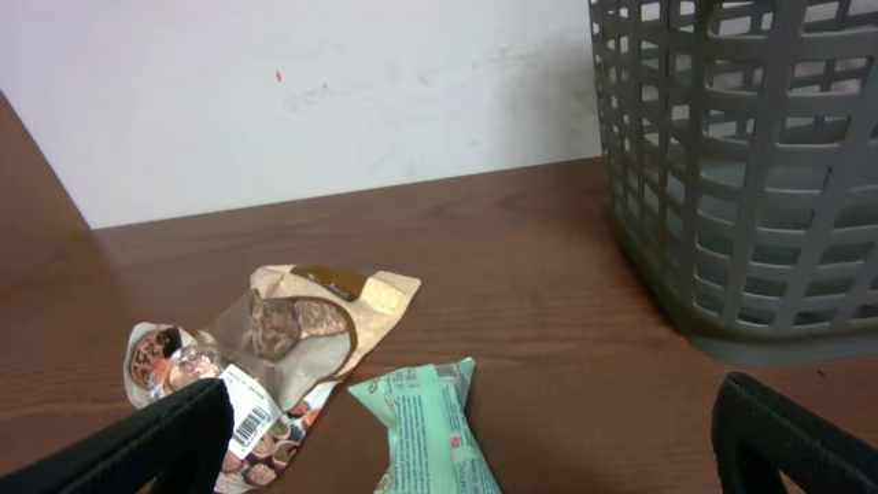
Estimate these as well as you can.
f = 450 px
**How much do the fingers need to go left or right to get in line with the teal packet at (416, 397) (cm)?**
It comes to 1.4 cm to the left.

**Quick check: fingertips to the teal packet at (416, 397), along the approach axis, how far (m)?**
Approx. 0.117 m.

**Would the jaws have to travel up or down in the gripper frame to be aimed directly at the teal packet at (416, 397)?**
Go down.

